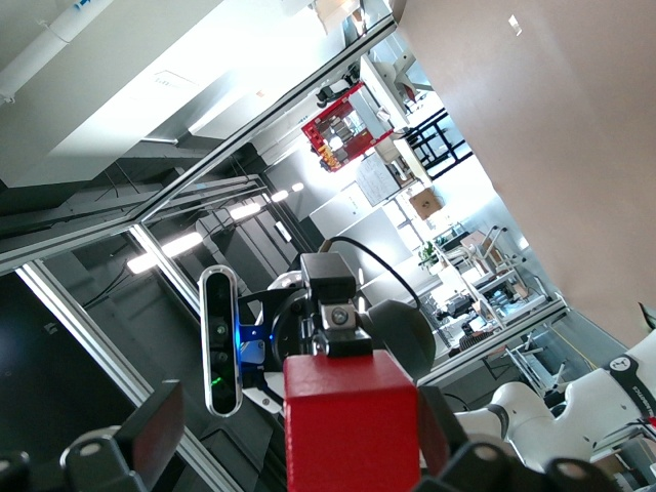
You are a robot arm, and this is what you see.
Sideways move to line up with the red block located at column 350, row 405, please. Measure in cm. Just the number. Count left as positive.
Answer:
-1.8
